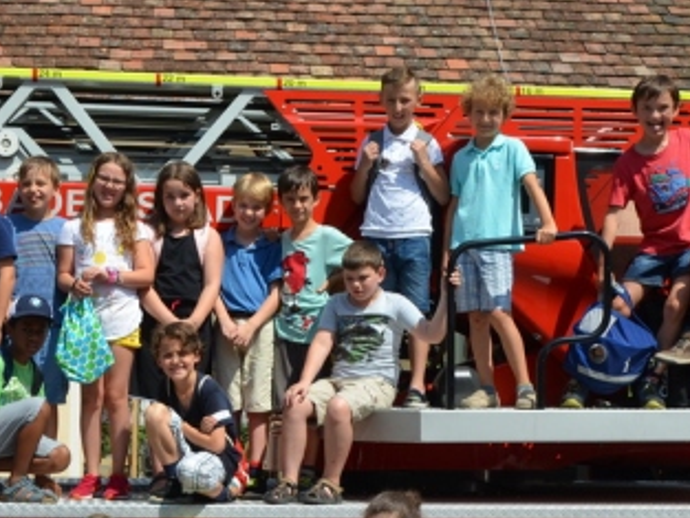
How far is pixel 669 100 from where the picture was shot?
8064mm

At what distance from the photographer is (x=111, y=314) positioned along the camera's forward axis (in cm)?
765

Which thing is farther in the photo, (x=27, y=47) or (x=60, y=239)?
(x=27, y=47)

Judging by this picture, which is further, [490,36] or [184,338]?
[490,36]

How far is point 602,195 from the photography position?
27.8 feet

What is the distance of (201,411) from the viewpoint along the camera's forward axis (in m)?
7.43

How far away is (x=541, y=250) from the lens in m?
8.31

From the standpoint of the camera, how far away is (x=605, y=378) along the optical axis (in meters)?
7.88

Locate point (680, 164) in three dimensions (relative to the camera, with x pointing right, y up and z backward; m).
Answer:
(1.44, 0.41, -8.12)

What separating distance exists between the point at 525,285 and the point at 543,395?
652 millimetres

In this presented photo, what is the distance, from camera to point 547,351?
25.6 feet

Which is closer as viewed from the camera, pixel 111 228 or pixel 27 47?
pixel 111 228

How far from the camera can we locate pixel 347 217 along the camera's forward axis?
8.38 m

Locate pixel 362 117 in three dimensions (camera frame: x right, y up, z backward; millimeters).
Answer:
(78, 643, -8493)

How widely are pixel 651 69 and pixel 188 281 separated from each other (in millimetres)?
8377

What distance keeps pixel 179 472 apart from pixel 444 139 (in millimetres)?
2170

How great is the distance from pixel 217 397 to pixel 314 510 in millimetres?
600

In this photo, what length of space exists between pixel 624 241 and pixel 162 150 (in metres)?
2.25

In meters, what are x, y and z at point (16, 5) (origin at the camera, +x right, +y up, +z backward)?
(-2.66, 2.05, -14.88)

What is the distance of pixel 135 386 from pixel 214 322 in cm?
44

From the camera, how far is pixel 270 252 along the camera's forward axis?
8095 mm
